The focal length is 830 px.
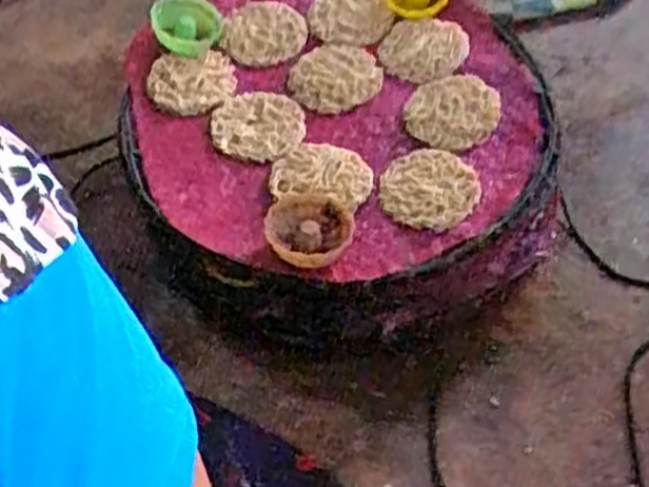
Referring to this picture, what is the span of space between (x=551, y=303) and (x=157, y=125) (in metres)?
0.351

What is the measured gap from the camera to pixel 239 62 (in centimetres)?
70.7

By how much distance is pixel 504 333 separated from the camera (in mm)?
658

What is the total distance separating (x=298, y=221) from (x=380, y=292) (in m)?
0.077

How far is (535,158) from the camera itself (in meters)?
0.641

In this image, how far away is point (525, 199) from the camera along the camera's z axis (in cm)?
62.1

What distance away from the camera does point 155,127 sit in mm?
665

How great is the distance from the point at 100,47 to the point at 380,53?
1.140 ft

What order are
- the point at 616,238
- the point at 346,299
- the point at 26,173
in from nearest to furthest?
the point at 26,173 → the point at 346,299 → the point at 616,238

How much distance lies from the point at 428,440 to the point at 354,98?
27.6cm

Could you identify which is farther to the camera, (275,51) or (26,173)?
(275,51)

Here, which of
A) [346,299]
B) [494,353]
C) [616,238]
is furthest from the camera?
[616,238]

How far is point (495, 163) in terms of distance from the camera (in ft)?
2.085

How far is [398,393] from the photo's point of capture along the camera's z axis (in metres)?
0.615

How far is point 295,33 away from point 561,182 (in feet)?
0.836

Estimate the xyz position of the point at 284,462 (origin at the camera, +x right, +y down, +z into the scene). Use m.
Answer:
(-0.028, 0.155, 0.586)

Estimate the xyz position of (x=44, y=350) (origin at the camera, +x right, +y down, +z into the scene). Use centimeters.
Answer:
(-6.8, 2.6, 20.2)

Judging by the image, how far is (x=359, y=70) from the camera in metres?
0.689

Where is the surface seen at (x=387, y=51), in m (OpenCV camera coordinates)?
(0.053, -0.162, 0.699)

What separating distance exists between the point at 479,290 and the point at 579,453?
5.47 inches

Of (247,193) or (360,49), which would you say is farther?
(360,49)

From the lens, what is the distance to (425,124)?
0.638m
